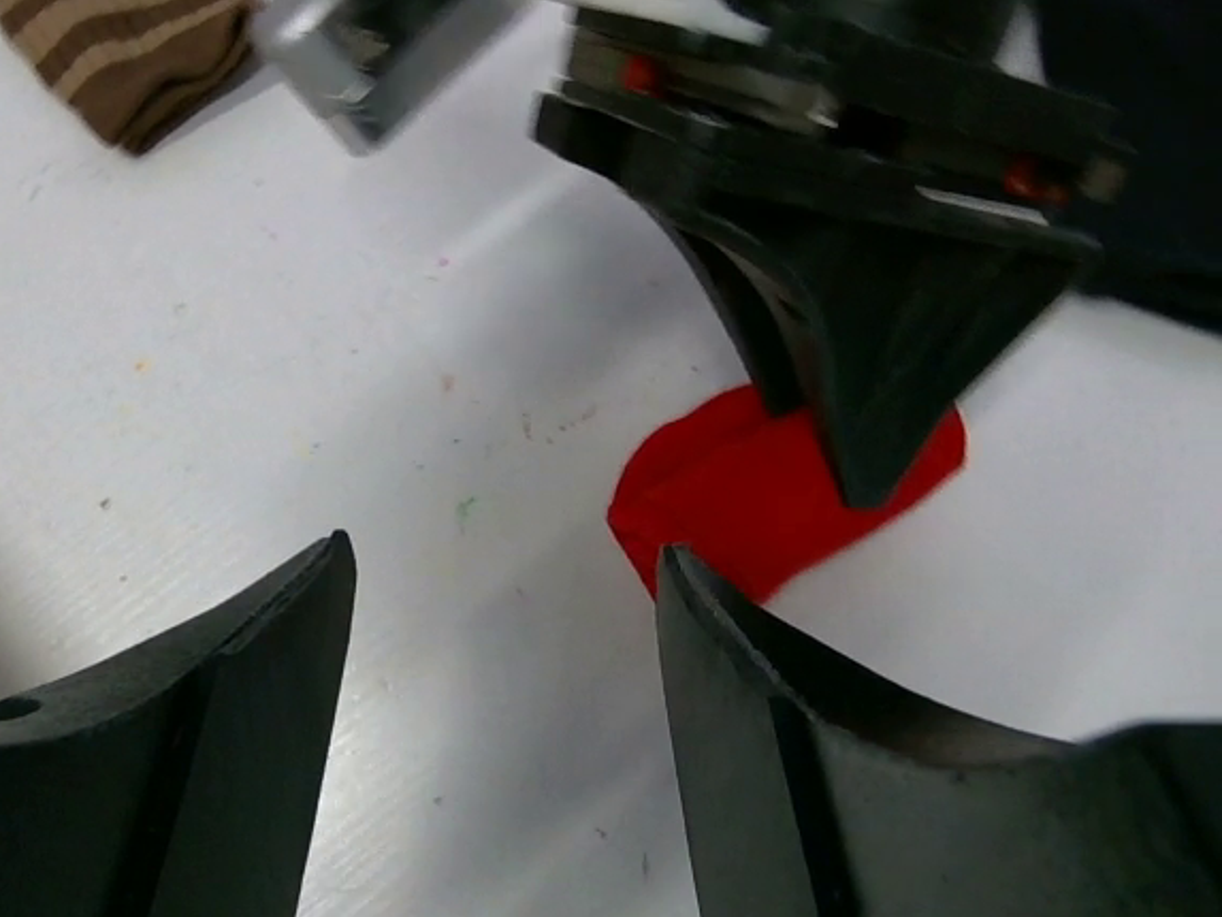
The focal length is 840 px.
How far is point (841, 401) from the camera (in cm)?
17.7
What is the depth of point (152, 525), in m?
0.235
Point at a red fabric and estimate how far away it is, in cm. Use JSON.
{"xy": [732, 483], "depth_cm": 21.5}
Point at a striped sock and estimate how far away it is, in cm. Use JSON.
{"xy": [129, 28], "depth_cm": 27.4}
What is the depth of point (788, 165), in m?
0.129
